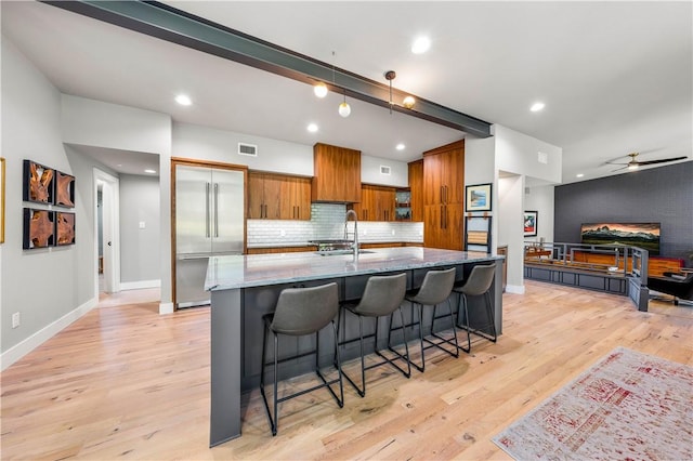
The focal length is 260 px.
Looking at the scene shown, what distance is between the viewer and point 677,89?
3254mm

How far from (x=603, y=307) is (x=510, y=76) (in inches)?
153

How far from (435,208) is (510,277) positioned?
6.21 feet

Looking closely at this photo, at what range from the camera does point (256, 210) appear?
4652 millimetres

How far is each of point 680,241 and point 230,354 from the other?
11.3m

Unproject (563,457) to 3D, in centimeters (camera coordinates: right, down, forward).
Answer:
(121, 126, 143)

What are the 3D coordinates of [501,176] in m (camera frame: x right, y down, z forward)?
(2.98, -1.03, 4.93)

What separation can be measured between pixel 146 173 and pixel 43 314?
2925 millimetres

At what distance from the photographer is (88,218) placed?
3660mm

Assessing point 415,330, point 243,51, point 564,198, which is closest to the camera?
point 243,51

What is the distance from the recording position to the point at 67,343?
272 cm

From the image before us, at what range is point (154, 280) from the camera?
203 inches

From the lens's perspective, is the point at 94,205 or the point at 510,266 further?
the point at 510,266

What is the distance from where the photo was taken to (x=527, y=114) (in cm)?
390

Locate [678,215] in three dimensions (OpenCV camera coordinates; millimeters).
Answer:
(9218, -406, 7133)

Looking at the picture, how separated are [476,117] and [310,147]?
296 cm

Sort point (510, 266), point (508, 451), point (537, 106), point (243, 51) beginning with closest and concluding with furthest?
1. point (508, 451)
2. point (243, 51)
3. point (537, 106)
4. point (510, 266)

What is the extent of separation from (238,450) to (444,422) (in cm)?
127

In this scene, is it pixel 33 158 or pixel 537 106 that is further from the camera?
pixel 537 106

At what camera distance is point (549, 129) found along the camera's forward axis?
4.52 meters

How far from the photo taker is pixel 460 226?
15.5ft

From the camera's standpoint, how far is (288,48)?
240cm
